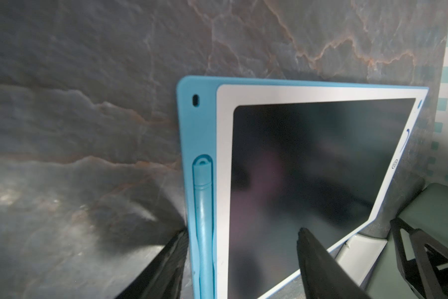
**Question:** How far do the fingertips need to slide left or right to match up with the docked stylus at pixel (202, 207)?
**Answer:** Left by 20 millimetres.

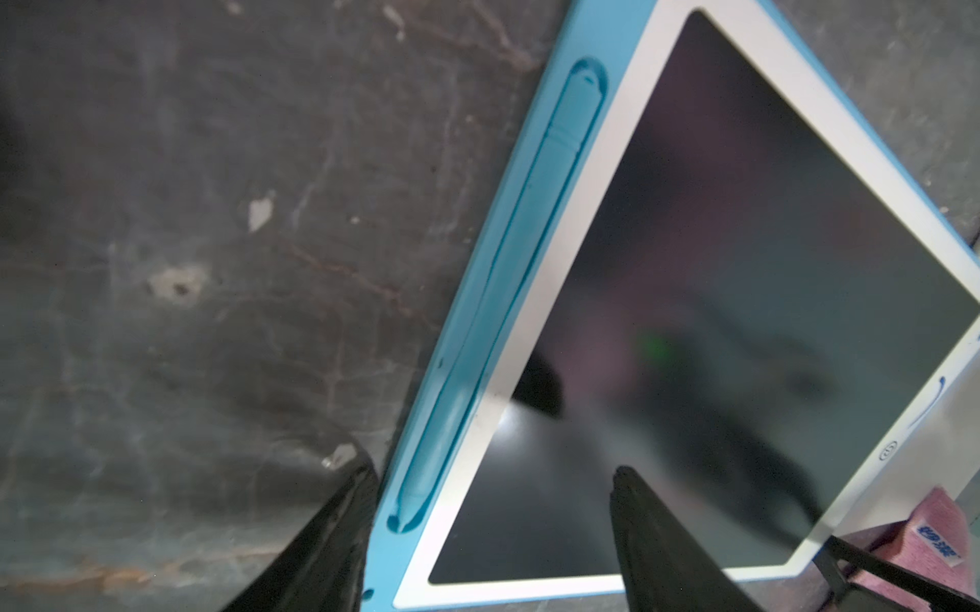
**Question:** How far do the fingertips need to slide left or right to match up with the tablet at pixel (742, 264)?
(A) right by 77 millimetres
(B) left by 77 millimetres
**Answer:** (A)

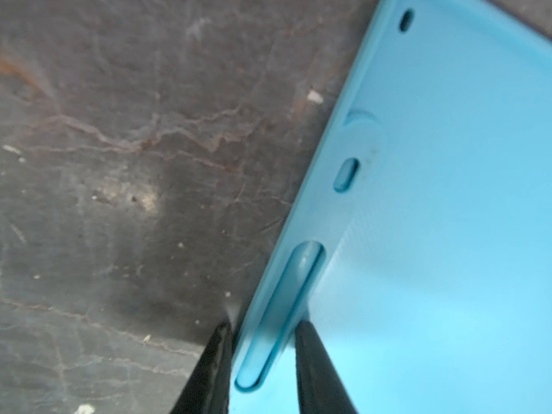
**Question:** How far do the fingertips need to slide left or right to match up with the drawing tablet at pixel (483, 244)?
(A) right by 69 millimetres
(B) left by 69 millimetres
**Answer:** (A)

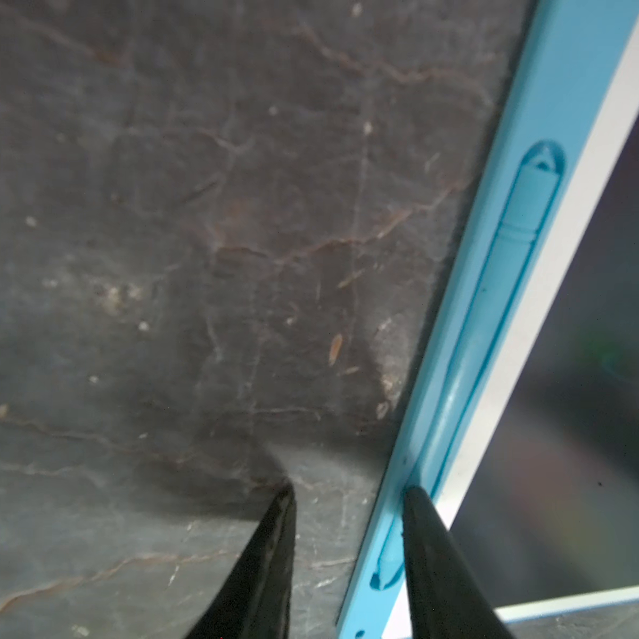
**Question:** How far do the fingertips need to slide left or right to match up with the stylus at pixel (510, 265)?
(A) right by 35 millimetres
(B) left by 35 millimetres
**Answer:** (A)

